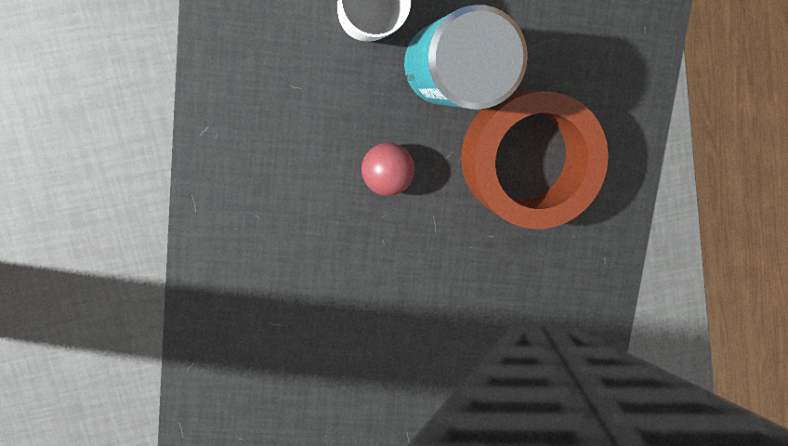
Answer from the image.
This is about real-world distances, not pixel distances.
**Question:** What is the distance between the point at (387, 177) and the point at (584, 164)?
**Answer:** 16 cm

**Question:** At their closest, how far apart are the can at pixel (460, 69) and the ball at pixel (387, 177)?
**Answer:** 4 cm

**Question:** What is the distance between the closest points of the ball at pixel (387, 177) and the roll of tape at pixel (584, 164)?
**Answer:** 4 cm

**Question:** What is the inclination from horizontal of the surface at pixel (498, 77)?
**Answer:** 0°

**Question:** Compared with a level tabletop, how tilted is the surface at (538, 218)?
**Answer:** 0°

